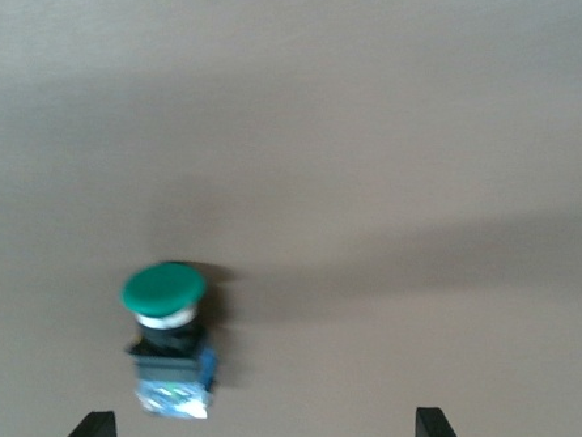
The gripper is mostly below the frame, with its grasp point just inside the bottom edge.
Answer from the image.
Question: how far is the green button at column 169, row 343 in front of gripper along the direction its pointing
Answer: roughly 8.3 centimeters

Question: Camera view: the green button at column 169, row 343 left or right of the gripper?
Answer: left

